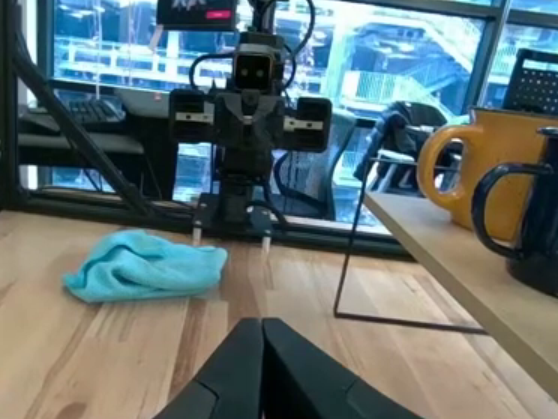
Compute the real length of the soft blue cloth. Answer in m. Tell me briefly.
Approximately 0.172m.
Camera distance of the amber mug in m? Tell me briefly.
Roughly 0.368m from the viewpoint.
